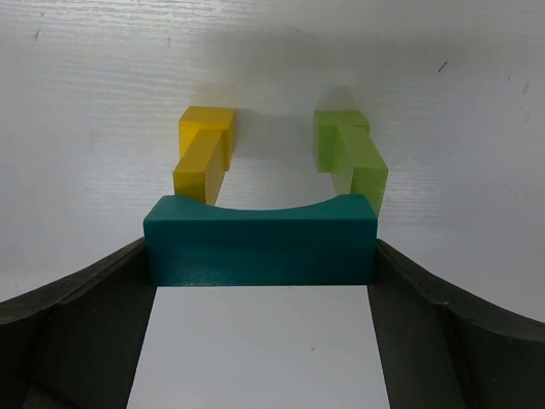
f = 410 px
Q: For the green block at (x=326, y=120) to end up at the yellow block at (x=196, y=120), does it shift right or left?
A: left
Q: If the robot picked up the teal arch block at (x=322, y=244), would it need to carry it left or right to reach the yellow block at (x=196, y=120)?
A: left
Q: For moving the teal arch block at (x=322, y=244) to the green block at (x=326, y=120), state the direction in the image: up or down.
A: up
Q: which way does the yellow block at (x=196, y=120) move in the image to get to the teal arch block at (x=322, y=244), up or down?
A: down
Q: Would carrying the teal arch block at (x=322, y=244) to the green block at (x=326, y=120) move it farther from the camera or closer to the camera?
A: farther
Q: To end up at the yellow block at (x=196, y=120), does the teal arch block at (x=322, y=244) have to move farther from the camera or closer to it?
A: farther
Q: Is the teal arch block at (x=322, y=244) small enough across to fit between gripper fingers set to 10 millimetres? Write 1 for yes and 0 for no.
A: 0
